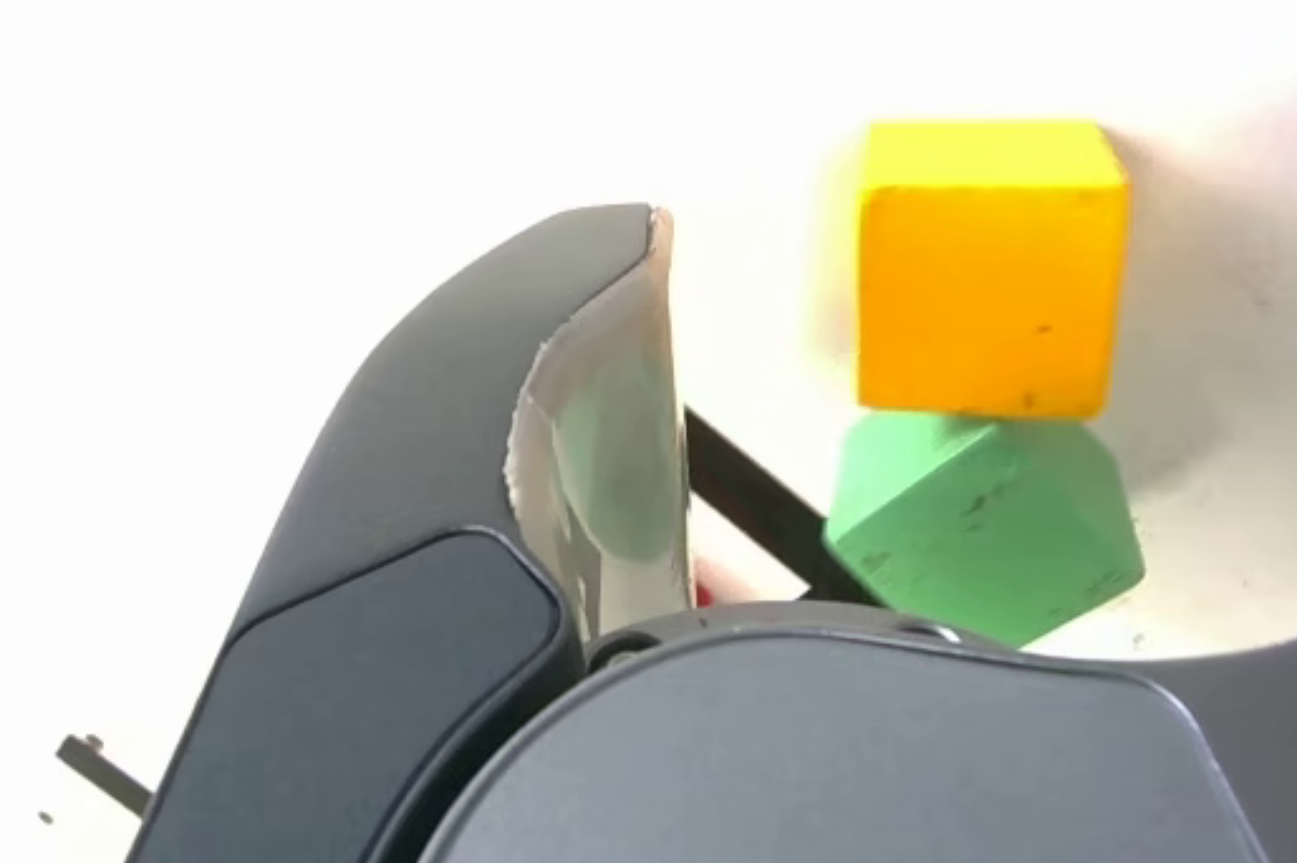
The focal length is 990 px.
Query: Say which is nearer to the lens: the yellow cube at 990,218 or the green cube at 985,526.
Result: The yellow cube.
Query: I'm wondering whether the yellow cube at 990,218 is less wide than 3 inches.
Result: Yep.
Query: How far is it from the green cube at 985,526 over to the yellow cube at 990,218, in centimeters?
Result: 5.7 centimeters.
